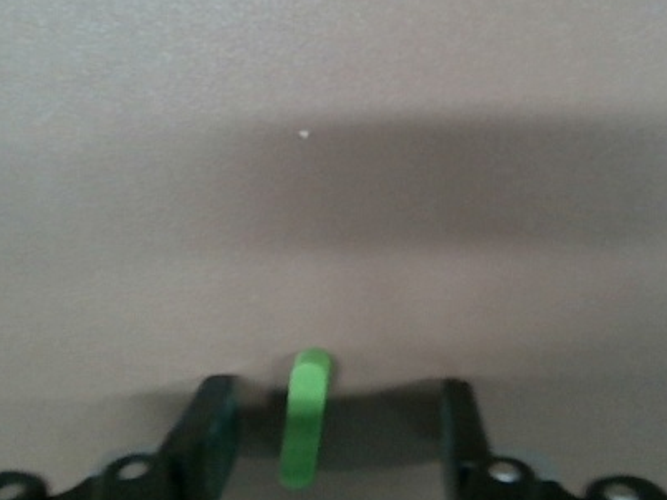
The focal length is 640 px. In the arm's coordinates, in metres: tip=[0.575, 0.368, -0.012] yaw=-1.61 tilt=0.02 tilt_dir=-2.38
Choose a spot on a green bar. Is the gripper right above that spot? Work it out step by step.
Green bar: pixel (308, 379)
Spot straight below the gripper: (342, 416)
Offset right in the picture ≈ -0.007 m
Offset up in the picture ≈ 0.016 m
Picture right, in the arm's axes = (cos(yaw), sin(yaw)) = (cos(-1.61), sin(-1.61)) = (-0.039, -0.999)
Picture up, in the arm's axes = (-sin(yaw), cos(yaw)) = (0.999, -0.039)
Move = offset right * picture right + offset up * picture up = -0.007 * (-0.039, -0.999) + 0.016 * (0.999, -0.039) = (0.016, 0.006) m
Goal = tip + move = (0.575, 0.368) + (0.016, 0.006) = (0.591, 0.374) m
Length of the move = sqrt(0.016^2 + 0.006^2) = 0.017 m
Lined up (within 0.02 m)? 0.017 < 0.02, so yes
